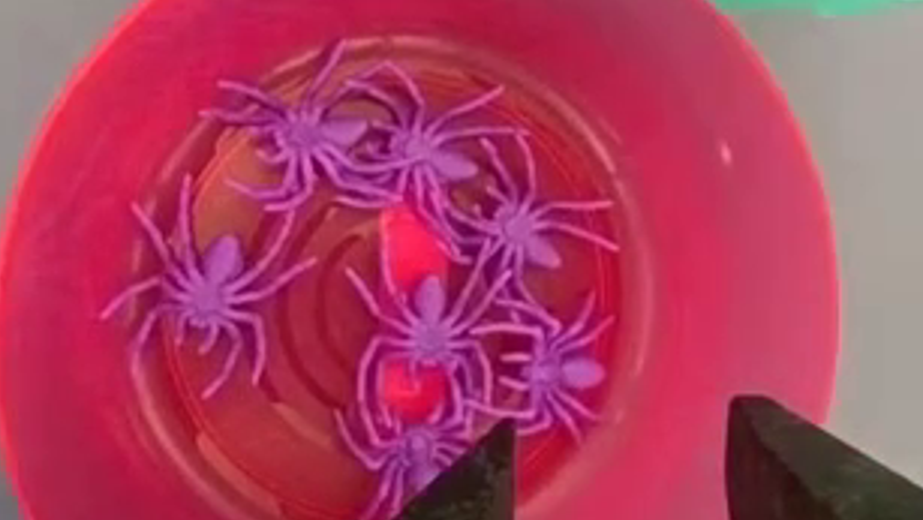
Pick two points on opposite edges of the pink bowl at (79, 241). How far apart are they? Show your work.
True span: about 11.7 cm
Edge pixels: (18, 177), (824, 419)
Span in the image = sqrt((824 - 18)^2 + (419 - 177)^2) = 842 px
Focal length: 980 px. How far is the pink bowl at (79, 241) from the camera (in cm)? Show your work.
Distance = focal length * true span / span in the image = 980 * 11.7 / 842 = 13.6 cm
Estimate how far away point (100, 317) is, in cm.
14.5
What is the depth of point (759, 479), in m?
0.090
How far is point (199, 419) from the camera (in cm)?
16.0
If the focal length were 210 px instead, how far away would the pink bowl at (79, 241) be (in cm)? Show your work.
Distance = focal length * true span / span in the image = 210 * 11.7 / 842 = 2.9 cm
